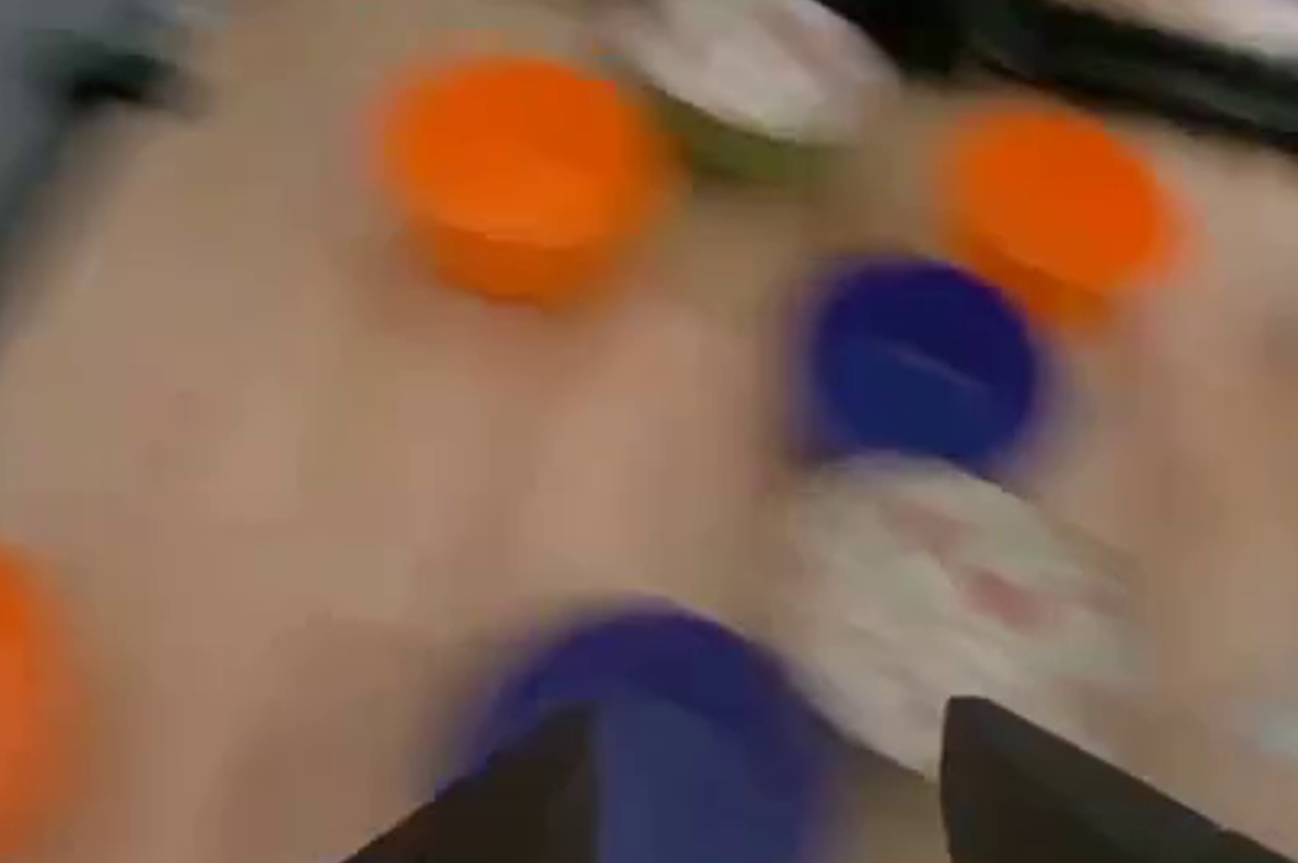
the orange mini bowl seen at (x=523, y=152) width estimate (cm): 11.6
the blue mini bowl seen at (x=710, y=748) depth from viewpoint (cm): 36.2
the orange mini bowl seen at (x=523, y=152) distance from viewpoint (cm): 48.0
